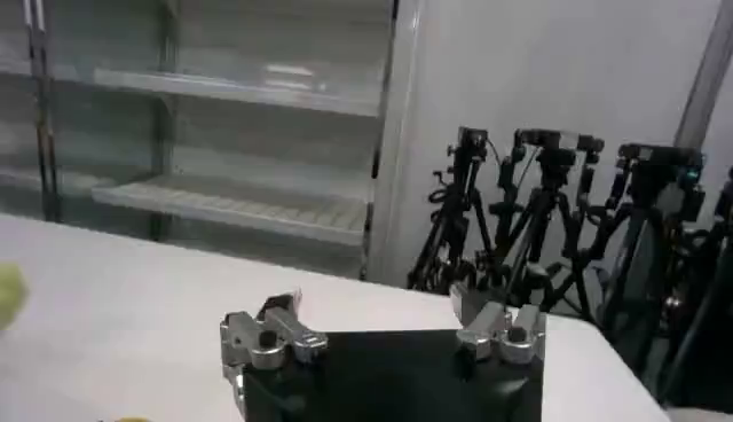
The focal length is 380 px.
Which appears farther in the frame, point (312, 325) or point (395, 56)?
point (395, 56)

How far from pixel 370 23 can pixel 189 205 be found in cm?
86.4

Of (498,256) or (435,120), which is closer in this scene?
(498,256)

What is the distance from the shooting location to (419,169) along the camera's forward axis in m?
1.521

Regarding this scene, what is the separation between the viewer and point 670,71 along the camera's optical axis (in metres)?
1.358

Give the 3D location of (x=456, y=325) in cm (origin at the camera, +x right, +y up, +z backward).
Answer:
(12.2, -15.2, -54.0)

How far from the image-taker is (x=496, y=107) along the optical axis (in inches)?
57.68

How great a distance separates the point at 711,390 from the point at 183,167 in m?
1.969

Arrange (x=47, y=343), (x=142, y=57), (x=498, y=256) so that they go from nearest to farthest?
(x=47, y=343) < (x=498, y=256) < (x=142, y=57)

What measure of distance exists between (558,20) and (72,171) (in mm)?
1711

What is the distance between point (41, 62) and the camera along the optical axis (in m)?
1.011

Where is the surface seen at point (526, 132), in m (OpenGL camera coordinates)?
(0.438, 0.242, -1.068)

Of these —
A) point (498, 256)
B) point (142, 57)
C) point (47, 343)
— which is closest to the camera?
point (47, 343)

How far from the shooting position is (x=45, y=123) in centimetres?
105.9

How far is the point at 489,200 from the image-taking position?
4.825 ft

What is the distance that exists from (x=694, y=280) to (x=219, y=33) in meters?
1.763

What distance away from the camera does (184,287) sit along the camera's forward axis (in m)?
0.542

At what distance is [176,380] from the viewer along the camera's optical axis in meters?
0.372

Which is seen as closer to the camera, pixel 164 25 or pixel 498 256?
pixel 498 256

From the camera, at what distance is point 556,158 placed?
1097mm

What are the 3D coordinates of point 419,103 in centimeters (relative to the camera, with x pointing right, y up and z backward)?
(19.1, 44.8, -148.7)

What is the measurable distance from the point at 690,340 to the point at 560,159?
65.0 centimetres

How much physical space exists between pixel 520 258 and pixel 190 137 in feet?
4.227
